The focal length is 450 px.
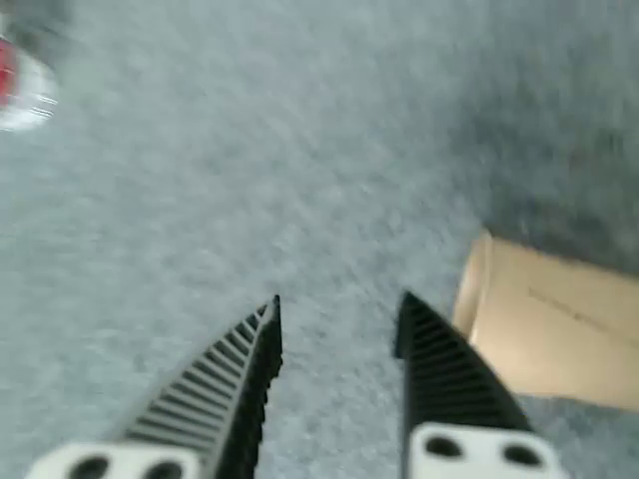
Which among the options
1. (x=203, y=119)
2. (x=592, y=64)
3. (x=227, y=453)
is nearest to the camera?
(x=227, y=453)

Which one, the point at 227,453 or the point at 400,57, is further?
the point at 400,57

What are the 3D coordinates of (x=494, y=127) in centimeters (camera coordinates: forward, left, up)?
(23.1, -9.4, 5.5)

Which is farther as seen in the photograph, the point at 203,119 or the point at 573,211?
the point at 203,119

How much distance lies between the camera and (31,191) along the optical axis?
34.8 cm

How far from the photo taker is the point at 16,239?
352 mm

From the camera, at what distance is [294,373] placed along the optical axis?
0.266 m

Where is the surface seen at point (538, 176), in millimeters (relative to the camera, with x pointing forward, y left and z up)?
(223, -112, 29)

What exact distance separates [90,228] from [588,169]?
1.018 ft

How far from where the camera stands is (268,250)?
0.274 meters

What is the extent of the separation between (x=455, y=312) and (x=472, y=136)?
9.1cm

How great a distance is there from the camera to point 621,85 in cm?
21.1

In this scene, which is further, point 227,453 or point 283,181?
point 283,181

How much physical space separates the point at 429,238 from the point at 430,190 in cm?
2.5

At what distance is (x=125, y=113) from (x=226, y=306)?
0.521ft

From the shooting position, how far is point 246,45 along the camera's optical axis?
29.4 centimetres

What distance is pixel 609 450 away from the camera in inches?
8.82

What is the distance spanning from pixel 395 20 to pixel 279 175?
0.109 metres

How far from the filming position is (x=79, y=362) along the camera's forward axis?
326mm

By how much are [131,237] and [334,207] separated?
148mm

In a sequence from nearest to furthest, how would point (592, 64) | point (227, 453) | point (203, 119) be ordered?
1. point (227, 453)
2. point (592, 64)
3. point (203, 119)

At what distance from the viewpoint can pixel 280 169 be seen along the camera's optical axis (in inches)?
10.79

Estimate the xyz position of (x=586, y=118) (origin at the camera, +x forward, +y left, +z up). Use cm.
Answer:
(21.6, -13.1, 5.5)
